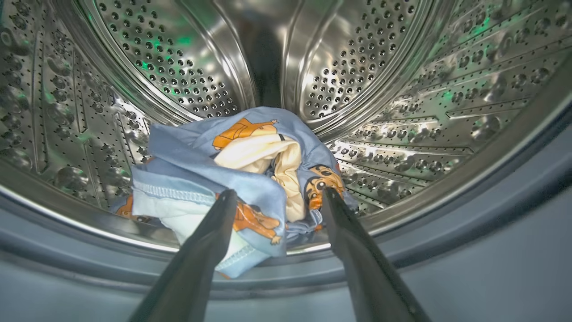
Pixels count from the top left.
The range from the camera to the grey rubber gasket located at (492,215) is 4 inches.
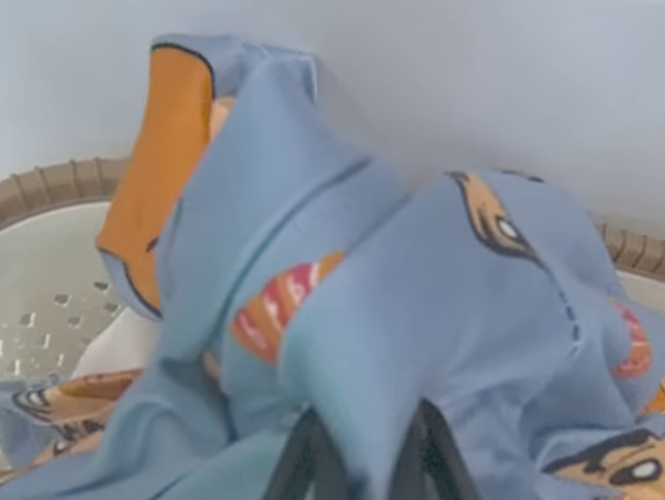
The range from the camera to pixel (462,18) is 7 inches.
